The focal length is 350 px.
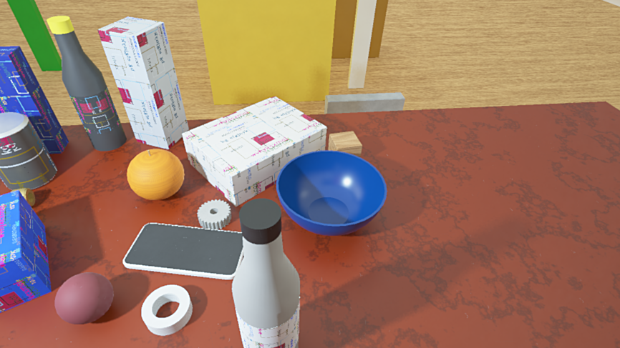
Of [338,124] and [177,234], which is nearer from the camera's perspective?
[177,234]

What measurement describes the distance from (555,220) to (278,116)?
0.502 m

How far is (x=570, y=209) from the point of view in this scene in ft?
1.930

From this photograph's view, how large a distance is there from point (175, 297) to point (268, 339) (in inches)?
6.89

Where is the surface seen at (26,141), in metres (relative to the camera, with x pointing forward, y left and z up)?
(0.538, 0.436, 0.050)

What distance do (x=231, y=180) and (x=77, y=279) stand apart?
0.736 feet

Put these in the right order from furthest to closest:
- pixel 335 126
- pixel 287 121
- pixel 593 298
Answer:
1. pixel 335 126
2. pixel 287 121
3. pixel 593 298

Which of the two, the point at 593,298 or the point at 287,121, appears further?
the point at 287,121

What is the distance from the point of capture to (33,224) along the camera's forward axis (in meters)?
0.477

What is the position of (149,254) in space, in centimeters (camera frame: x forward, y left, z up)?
(48.3, 22.2, -11.1)

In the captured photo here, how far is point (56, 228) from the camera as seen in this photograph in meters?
0.522

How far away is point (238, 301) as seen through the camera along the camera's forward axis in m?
0.294

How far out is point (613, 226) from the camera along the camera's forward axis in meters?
0.564

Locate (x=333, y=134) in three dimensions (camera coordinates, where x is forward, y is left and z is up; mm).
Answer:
(648, -45, 74)

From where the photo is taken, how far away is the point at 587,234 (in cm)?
54.8

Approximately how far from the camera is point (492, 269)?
0.494 m

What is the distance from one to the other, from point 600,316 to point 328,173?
0.414 m

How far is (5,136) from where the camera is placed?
512mm

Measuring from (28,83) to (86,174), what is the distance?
0.554 ft

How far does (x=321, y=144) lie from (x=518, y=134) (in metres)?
0.446

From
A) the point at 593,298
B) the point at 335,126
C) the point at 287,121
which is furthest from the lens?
the point at 335,126

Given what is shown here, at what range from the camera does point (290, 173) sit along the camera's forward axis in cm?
56.0

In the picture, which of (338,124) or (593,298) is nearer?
(593,298)
